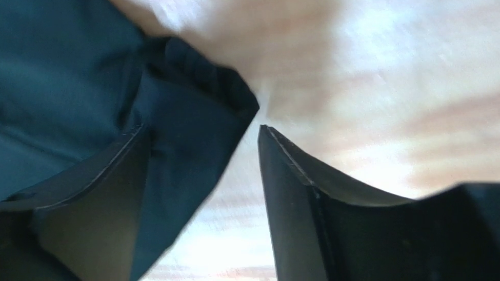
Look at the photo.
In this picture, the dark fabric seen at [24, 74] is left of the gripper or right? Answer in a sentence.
To reach the dark fabric seen at [24, 74], the hand has to go left.

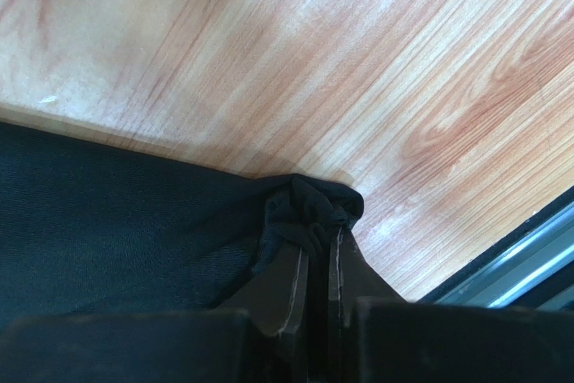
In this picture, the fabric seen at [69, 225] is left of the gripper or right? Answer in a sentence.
To reach the fabric seen at [69, 225], the hand has to go left.

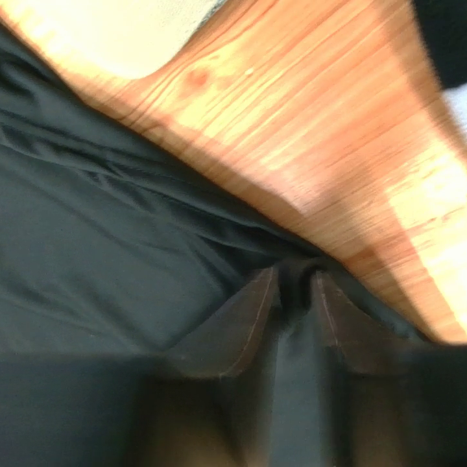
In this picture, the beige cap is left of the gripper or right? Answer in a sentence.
To reach the beige cap, the hand has to go left.

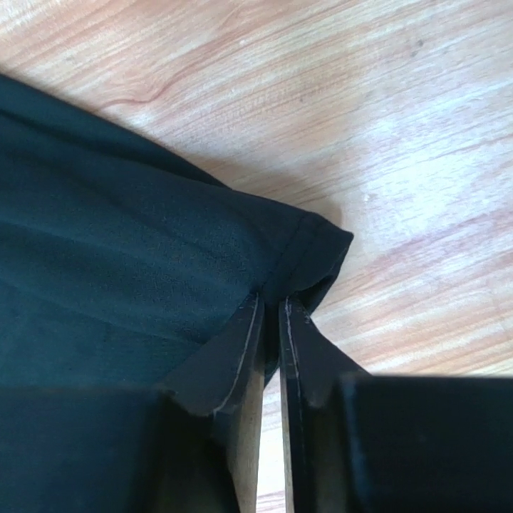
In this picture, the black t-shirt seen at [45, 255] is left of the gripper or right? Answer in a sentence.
To reach the black t-shirt, the hand has to go left.

